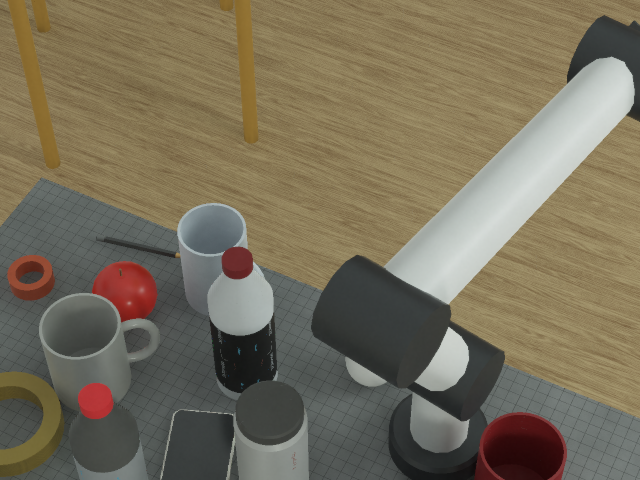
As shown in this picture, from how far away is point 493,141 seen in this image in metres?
2.748

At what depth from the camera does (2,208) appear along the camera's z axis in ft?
8.697

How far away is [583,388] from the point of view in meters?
2.396

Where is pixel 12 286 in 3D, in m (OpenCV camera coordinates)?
(-0.339, 0.051, 1.578)

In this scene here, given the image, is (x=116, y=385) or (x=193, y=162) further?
(x=193, y=162)

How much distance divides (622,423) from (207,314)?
0.459 metres

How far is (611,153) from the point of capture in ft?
8.945

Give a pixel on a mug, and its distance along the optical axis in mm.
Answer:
[85, 336], 1525 mm

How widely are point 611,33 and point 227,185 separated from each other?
141.8 cm

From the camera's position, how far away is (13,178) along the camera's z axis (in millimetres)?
2697

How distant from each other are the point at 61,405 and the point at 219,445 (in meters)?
0.177

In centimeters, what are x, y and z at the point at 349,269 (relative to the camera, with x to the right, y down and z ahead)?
(2.3, 2.3, 112.4)

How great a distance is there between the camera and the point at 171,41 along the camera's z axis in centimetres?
292.8

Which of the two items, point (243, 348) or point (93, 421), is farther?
point (243, 348)

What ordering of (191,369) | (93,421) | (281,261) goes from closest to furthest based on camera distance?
(93,421) < (191,369) < (281,261)

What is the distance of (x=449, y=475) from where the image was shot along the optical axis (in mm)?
1417

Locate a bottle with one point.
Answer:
(241, 324)

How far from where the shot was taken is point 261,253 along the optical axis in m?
2.580

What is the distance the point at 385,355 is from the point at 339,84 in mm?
1794
